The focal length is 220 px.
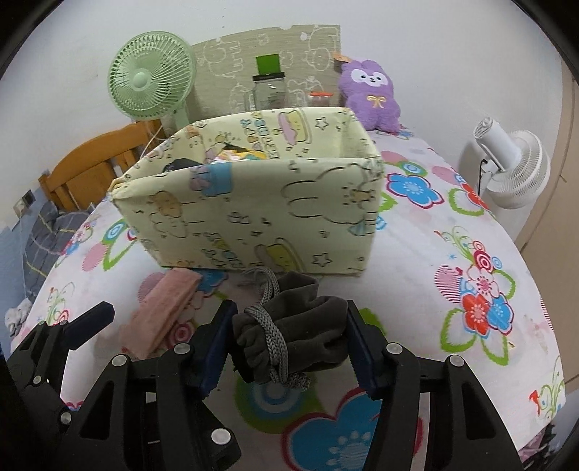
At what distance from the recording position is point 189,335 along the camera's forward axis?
0.487 ft

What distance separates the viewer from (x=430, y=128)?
20.28 inches

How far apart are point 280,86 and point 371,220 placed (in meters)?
0.420

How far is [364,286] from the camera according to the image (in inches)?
6.44

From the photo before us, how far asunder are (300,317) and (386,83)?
553mm

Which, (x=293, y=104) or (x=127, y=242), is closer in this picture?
(x=127, y=242)

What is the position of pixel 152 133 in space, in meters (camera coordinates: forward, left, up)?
(0.528, 0.420, 0.354)

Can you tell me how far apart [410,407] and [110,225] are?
0.405 m

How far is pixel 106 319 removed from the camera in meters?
0.125

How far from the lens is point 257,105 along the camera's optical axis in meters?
0.408

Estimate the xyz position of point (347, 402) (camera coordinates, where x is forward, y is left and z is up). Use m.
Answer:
(0.107, -0.036, -0.093)

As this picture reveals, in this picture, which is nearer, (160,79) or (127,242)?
(127,242)

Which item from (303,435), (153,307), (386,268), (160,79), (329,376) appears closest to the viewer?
(303,435)

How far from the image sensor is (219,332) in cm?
8.6

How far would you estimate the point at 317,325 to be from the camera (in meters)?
0.096

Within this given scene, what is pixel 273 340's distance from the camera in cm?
8.6

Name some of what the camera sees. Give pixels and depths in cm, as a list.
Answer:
- counter (452, 326): 12.7 cm

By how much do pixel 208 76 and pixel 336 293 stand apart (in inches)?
25.26
